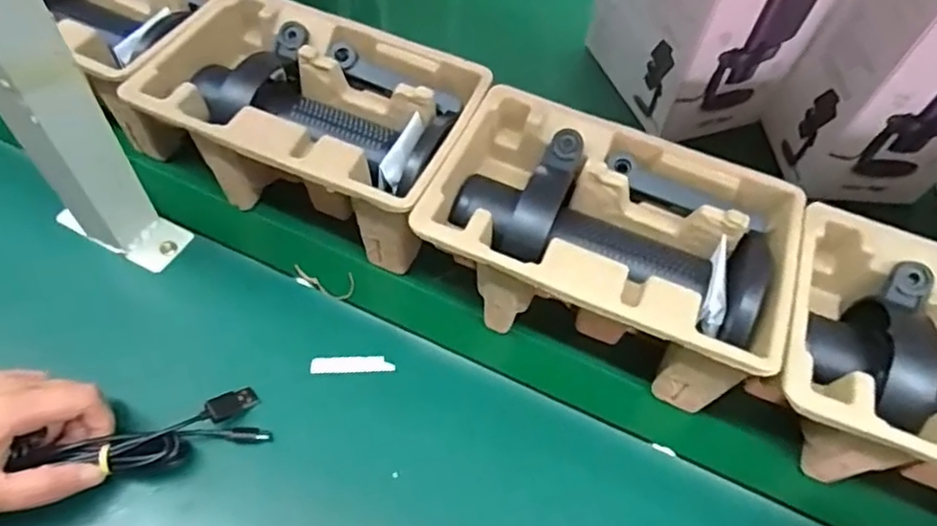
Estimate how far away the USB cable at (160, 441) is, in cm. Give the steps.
Edge pixels: (4, 469), (245, 416)
Physical size ≈ 14.9 cm
Size in pixels = √((245 - 4)² + (469 - 416)²) = 247 px
Focal length ≈ 640 px
Distance = focal length · physical size / size in pixels = 640 · 14.9 / 247 = 38.6 cm
